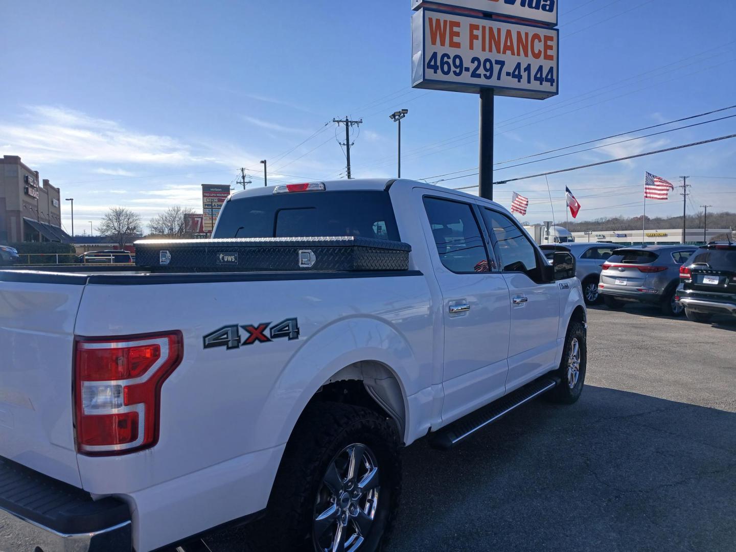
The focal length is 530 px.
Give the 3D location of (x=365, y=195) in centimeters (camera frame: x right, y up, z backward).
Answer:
(-2, 55, -363)

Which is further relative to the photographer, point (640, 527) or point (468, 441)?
point (468, 441)

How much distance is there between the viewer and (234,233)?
14.2 feet

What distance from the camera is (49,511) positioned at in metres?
1.74

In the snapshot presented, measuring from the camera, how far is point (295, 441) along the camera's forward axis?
7.66ft

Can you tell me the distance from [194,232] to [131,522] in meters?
65.2

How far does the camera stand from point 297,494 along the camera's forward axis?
7.25 feet

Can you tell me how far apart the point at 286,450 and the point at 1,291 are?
4.21 feet

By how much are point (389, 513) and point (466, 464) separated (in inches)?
58.5

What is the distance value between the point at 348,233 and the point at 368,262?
932 mm

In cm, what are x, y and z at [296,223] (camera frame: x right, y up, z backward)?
(-54, 40, -397)

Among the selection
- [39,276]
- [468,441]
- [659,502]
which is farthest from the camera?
[468,441]

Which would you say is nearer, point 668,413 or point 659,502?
point 659,502

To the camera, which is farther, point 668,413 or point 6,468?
point 668,413

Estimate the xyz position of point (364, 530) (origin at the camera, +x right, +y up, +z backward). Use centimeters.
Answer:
(-2, -128, -268)

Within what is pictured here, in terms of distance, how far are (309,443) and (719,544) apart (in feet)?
8.25

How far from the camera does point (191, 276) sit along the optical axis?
1960mm

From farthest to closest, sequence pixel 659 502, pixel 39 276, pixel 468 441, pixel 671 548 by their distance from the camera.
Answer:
1. pixel 468 441
2. pixel 659 502
3. pixel 671 548
4. pixel 39 276

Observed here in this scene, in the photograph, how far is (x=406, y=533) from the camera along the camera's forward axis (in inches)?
123

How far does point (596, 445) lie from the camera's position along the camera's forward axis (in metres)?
4.48

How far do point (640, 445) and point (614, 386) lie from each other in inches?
80.2

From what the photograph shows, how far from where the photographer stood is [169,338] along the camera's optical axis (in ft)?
5.90

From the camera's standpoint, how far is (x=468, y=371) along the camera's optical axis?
3586mm
